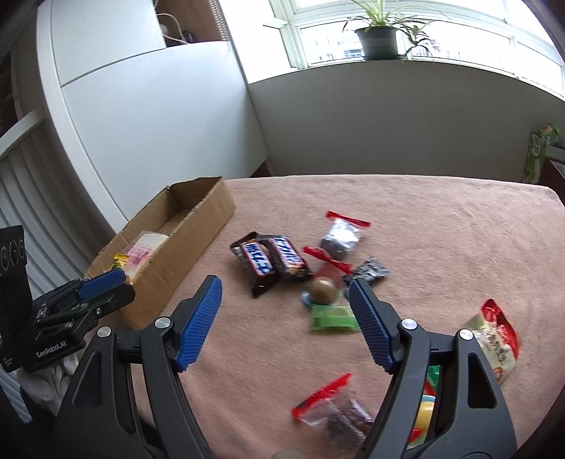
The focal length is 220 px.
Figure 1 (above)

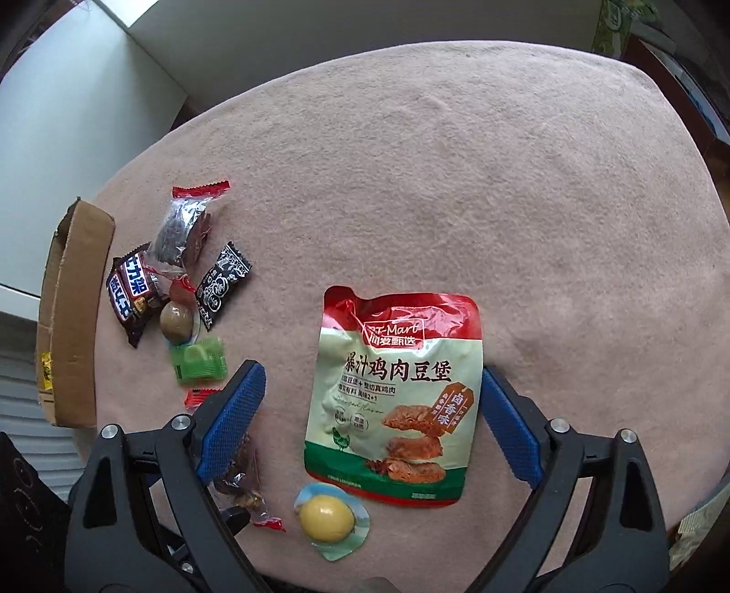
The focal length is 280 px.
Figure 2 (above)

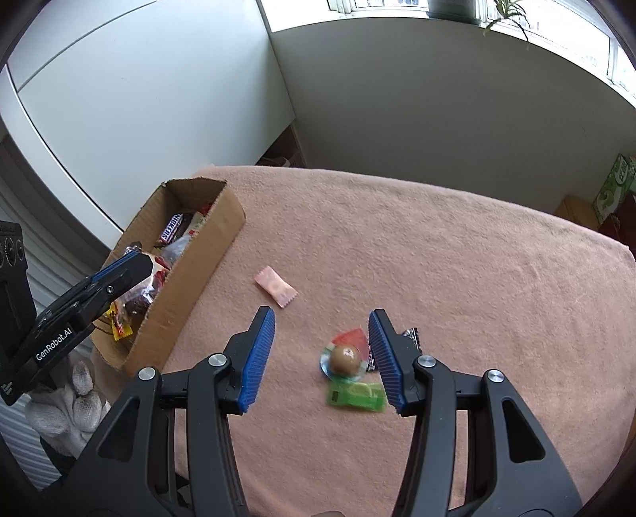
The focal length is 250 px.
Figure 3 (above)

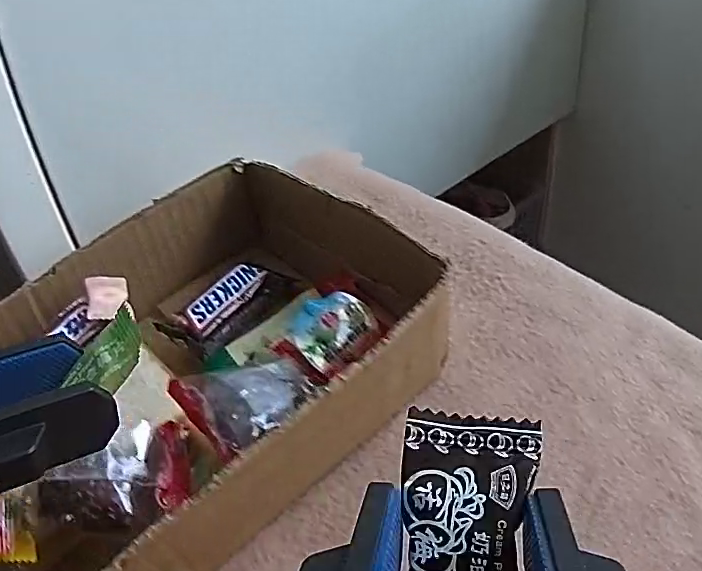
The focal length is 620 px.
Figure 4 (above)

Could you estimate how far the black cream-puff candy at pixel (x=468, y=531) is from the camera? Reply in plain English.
Maybe 11.1 cm.

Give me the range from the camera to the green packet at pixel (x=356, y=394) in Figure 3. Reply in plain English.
Maybe 17.1 cm.

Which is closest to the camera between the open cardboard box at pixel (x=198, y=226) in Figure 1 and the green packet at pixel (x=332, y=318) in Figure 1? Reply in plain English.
Looks like the green packet.

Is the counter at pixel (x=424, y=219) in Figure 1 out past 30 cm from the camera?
No.

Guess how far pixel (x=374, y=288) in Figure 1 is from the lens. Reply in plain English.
About 18.9 cm.

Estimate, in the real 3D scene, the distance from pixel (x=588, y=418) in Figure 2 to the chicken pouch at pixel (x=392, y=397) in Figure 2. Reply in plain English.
Just about 9.6 cm.

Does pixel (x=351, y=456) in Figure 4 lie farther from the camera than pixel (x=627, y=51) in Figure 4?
No.

